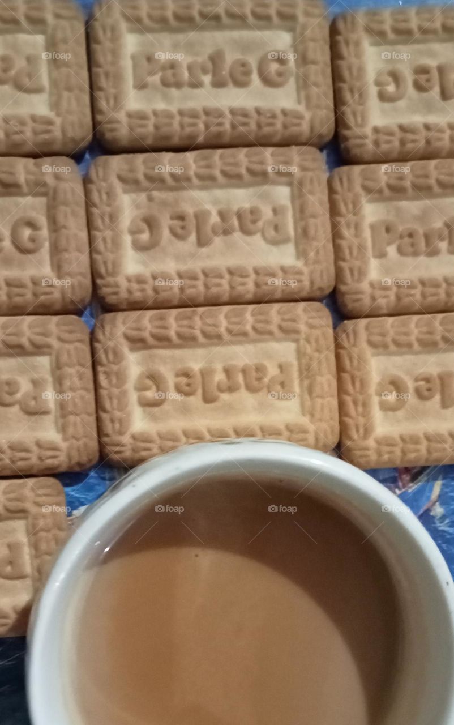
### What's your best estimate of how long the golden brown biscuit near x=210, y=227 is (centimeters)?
6.0

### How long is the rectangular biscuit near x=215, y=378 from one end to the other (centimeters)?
6.0

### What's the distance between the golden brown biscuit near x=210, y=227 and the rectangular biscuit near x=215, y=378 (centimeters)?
3.8

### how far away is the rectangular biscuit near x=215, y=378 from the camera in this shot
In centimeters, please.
24.3

